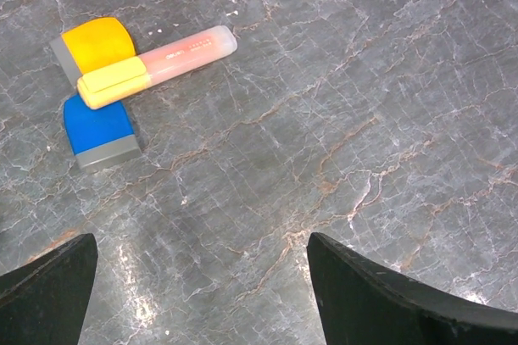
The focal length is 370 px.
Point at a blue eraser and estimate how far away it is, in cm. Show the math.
Location: (99, 130)
Edge pixels: (70, 139), (128, 117)
Apparent size = √((128 − 70)² + (139 − 117)²) = 62 px
Real size ≈ 4.2 cm
Depth = focal length × real size / apparent size = 370 × 4.2 / 62 = 25.1 cm
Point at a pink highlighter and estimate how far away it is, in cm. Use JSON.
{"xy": [119, 80], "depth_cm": 23.9}
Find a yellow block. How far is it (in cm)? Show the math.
Location: (99, 44)
Edge pixels: (71, 53), (127, 32)
Apparent size = √((127 − 71)² + (53 − 32)²) = 60 px
Real size ≈ 4.2 cm
Depth = focal length × real size / apparent size = 370 × 4.2 / 60 = 25.9 cm
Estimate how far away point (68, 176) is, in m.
0.266
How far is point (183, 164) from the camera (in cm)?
27.0
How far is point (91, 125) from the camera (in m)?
0.247
